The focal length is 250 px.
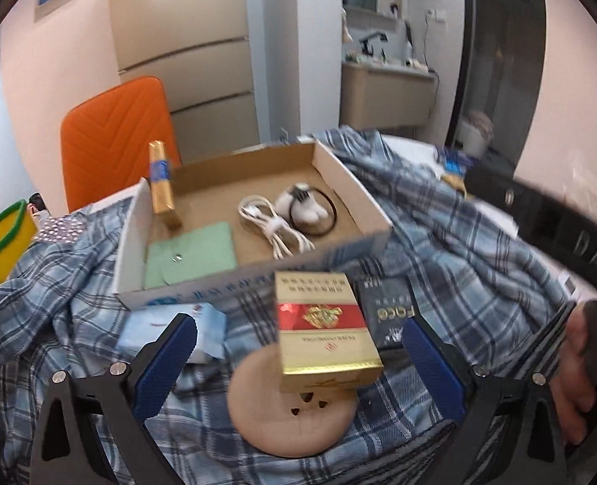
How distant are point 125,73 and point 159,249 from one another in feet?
2.79

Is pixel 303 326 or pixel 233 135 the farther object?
pixel 233 135

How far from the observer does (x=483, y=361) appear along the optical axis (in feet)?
0.45

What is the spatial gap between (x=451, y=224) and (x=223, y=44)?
0.96 m

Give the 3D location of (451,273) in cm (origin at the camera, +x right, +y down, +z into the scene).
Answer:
(13.8, 2.8, 19.2)

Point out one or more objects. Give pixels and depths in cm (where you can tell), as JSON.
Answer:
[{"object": "green pouch", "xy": [194, 254], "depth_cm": 22.0}, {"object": "pale blue tissue pack", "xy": [209, 332], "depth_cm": 15.1}, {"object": "red-and-gold carton", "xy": [323, 331], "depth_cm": 13.6}, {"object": "white cable", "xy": [275, 226]}, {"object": "cardboard tray", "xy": [351, 186], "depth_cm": 25.1}, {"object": "black pack", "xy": [387, 310], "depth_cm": 16.2}]

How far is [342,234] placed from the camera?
0.812 feet

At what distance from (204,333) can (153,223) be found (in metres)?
0.18

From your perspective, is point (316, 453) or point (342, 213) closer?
point (316, 453)

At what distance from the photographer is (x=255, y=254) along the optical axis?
22.9 centimetres

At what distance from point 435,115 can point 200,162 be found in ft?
6.38

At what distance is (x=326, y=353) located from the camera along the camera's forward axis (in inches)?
4.82

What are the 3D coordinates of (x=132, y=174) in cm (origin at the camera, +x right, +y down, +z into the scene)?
(-40.3, -16.6, 48.7)

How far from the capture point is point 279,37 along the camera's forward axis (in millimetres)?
948

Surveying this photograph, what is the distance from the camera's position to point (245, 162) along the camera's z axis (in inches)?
11.98

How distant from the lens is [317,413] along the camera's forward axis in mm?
120

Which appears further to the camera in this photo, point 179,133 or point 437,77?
point 437,77

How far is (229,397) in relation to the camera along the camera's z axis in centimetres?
12.8
